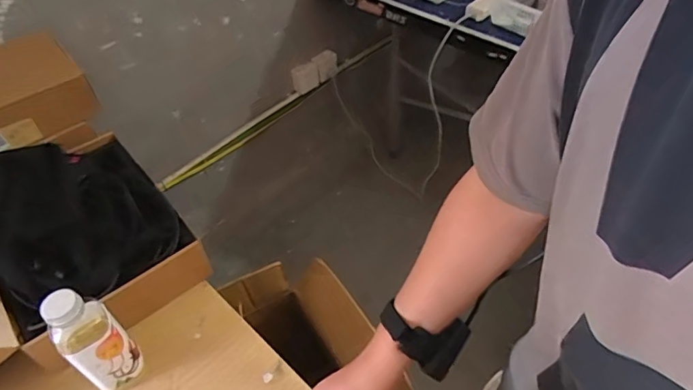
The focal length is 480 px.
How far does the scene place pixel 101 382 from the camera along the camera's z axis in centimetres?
61.2

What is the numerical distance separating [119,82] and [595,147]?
1350mm

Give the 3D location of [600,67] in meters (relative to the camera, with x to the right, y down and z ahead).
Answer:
(0.148, -0.075, 0.280)

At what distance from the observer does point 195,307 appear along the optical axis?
72.5cm

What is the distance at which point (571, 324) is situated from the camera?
33.8cm

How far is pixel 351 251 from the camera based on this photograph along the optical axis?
1.623m

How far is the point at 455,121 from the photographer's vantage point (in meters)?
1.592

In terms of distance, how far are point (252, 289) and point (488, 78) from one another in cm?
146.7

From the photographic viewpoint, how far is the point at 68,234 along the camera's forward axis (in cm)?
66.3

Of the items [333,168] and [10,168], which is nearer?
[10,168]

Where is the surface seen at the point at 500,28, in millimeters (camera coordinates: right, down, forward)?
(397, -426, 1232)

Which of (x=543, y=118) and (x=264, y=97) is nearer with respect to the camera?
(x=543, y=118)

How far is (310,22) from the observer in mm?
1653

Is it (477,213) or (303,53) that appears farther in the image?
(303,53)

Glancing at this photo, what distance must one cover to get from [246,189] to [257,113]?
0.294 m

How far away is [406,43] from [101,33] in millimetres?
999

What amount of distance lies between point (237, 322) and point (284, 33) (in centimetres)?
114.0

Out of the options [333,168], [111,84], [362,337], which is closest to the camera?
[362,337]

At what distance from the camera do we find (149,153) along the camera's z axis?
4.638 feet

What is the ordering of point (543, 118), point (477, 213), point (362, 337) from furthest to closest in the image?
point (362, 337) → point (477, 213) → point (543, 118)

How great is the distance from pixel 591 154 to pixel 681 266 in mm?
80

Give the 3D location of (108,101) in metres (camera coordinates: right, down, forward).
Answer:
(-0.682, -0.267, 1.374)

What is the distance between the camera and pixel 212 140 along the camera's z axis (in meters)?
1.571
